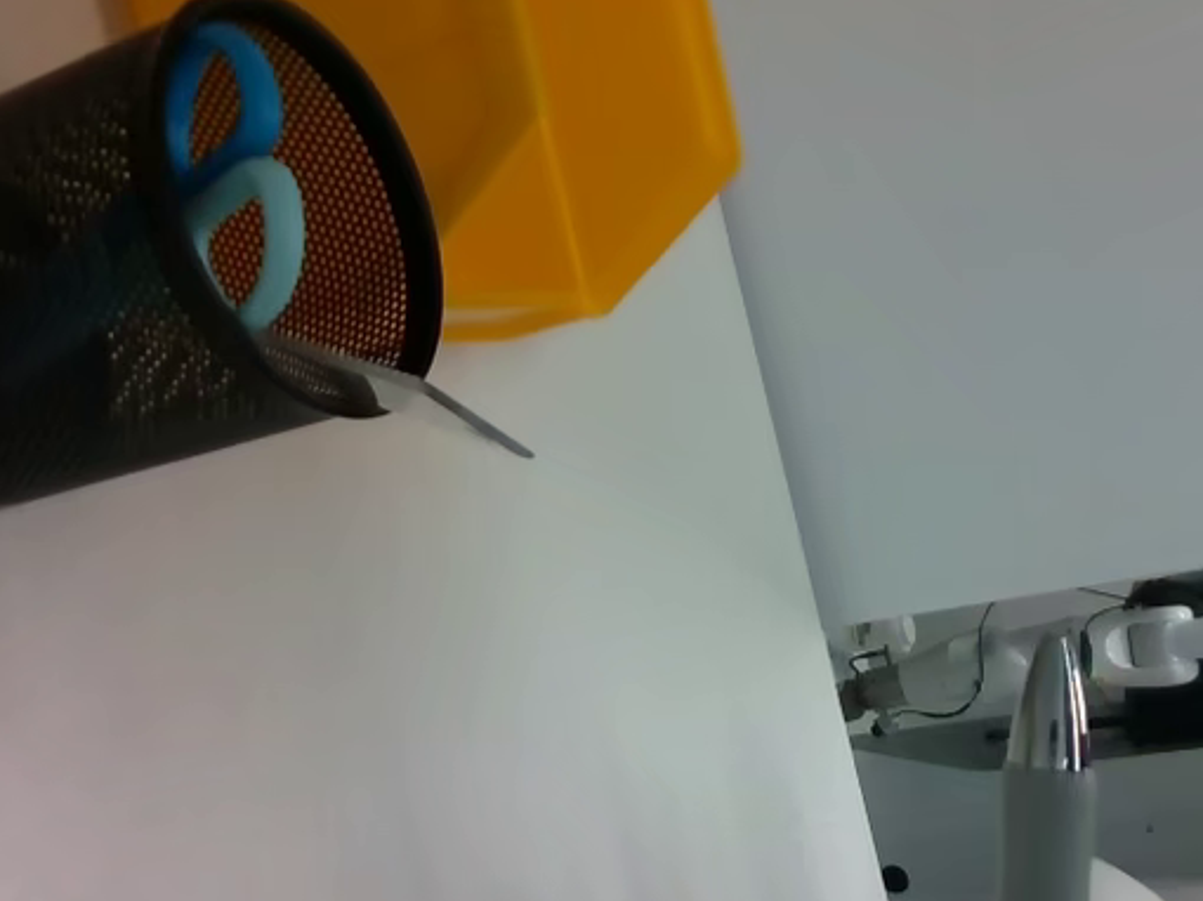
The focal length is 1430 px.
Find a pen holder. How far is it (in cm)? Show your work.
Location: (76, 319)
Edges: (107, 47), (205, 451)
Apparent size = sqrt((205 - 107)**2 + (451 - 47)**2) = 416 px
Real size ~ 7.7 cm
Distance from the camera = focal length * real size / apparent size = 1430 * 7.7 / 416 = 26.5 cm
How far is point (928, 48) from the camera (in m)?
0.736
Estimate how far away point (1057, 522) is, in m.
0.763
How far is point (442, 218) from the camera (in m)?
0.343
